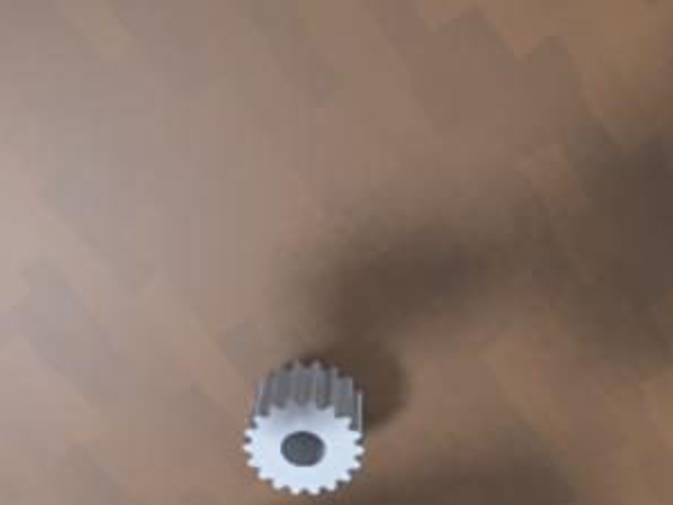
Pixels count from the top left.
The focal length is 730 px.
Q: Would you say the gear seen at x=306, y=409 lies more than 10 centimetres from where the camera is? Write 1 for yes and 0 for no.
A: 1
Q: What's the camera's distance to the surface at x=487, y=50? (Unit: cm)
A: It's 15.8 centimetres away.
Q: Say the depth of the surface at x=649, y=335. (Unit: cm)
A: It's roughly 18.5 centimetres from the lens.
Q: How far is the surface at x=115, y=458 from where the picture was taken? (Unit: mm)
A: Depth: 205 millimetres.
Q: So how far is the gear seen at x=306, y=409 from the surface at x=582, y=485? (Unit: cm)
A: ~9.3 centimetres
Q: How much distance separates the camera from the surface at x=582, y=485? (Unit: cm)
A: Looks like 20.4 centimetres.
